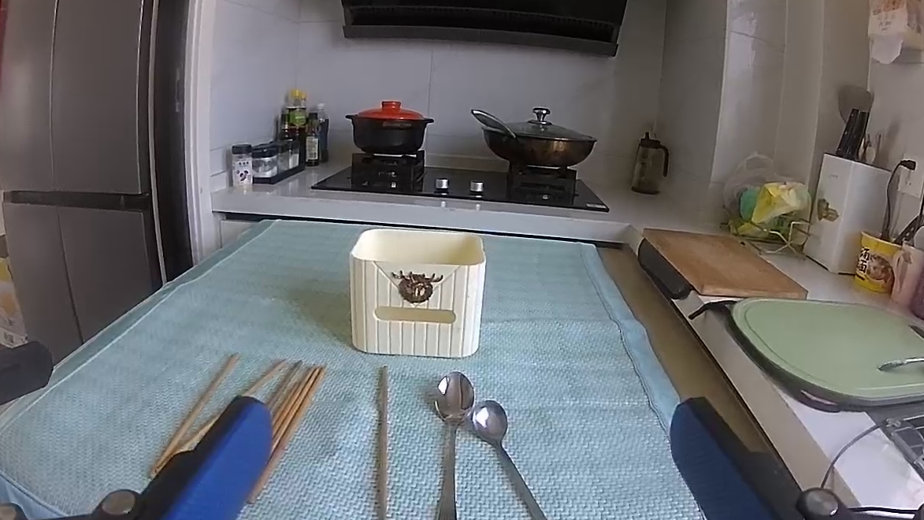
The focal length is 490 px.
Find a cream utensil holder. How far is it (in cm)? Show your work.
Location: (417, 284)
Endpoints: (350, 289), (482, 295)
Apparent span = sqrt((482 - 350)**2 + (295 - 289)**2) = 132 px
Physical span ~ 15.7 cm
Depth = focal length * physical span / apparent span = 490 * 15.7 / 132 = 58.3 cm
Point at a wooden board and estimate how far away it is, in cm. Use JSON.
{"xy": [719, 266], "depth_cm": 74.8}
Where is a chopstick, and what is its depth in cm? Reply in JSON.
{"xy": [233, 358], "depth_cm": 54.2}
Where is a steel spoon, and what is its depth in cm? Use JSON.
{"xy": [487, 419], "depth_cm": 46.1}
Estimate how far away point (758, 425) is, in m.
0.466
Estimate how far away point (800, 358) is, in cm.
46.2
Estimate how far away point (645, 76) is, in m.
1.495
